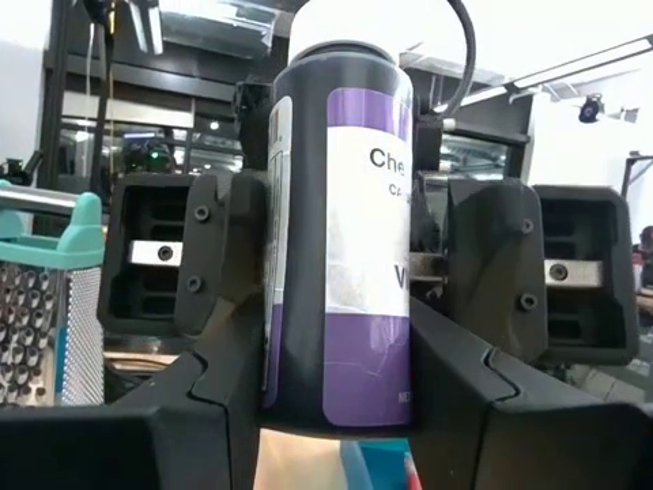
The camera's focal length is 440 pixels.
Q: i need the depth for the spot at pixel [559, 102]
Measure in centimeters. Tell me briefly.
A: In this image, the depth of the spot at pixel [559, 102] is roughly 455 cm.
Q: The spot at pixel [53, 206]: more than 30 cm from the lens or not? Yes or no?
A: Yes
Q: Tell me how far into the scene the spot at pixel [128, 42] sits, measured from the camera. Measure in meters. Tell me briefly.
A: The spot at pixel [128, 42] lies at roughly 3.52 m from the camera.
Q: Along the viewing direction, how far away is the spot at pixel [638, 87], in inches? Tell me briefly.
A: The spot at pixel [638, 87] is at a depth of 164 in.
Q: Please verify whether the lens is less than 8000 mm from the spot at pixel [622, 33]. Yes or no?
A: Yes
